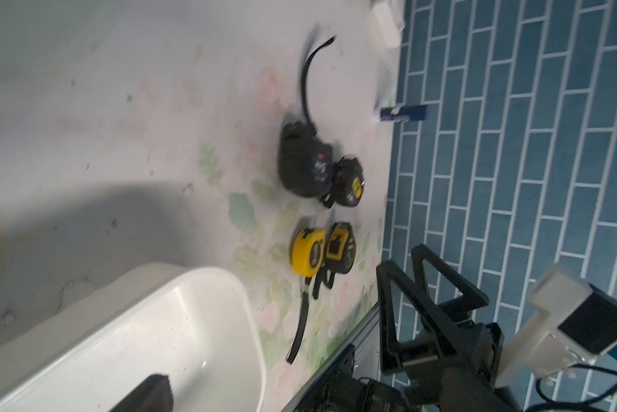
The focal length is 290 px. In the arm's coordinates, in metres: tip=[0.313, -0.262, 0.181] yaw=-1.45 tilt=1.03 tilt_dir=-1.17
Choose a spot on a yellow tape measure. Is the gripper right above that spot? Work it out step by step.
Yellow tape measure: pixel (307, 250)
Going straight down, the gripper lands at: (85, 267)
Offset right in the image: about 0.223 m
Offset up in the image: about -0.053 m, after correcting for the viewing angle (in raw pixels, the point is above the landing spot)
Image right, in the arm's axes = (cos(yaw), sin(yaw)) = (cos(-1.45), sin(-1.45)) = (0.121, -0.993)
Image up, in the arm's axes = (-sin(yaw), cos(yaw)) = (0.993, 0.121)
Move = offset right * image right + offset up * image up = 0.223 * (0.121, -0.993) + (-0.053) * (0.993, 0.121) = (-0.026, -0.228) m
New position = tip + move = (0.313, -0.262) + (-0.026, -0.228) = (0.287, -0.490) m
Length of the move = sqrt((-0.026)^2 + (-0.228)^2) = 0.229 m
Lined up (within 0.02 m)? 0.229 >= 0.02, so no
